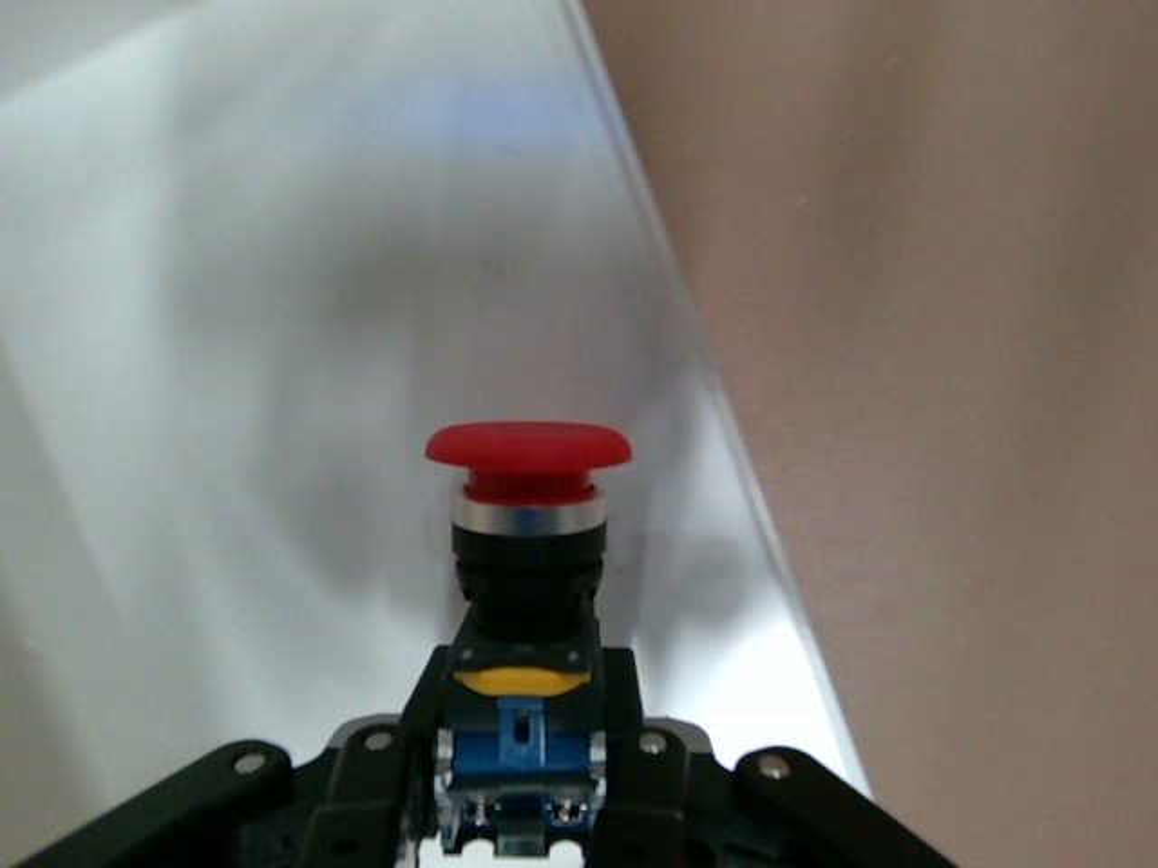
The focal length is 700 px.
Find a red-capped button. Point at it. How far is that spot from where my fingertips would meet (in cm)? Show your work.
Where the fingertips would meet: pixel (537, 691), depth: about 16.4 cm
Red-capped button: pixel (520, 462), depth: about 13.7 cm
Forward = object depth - fingertip depth = 13.7 - 16.4 = -2.7 cm
Right of the fingertips: about -0.2 cm
Down from the fingertips: about -5.5 cm
Total distance = sqrt(forward^2 + right^2 + down^2) = sqrt((-2.7)^2 + (-0.2)^2 + (-5.5)^2) = 6.1 cm
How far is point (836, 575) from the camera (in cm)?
30.4
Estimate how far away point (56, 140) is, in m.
0.173
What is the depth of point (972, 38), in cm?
27.5
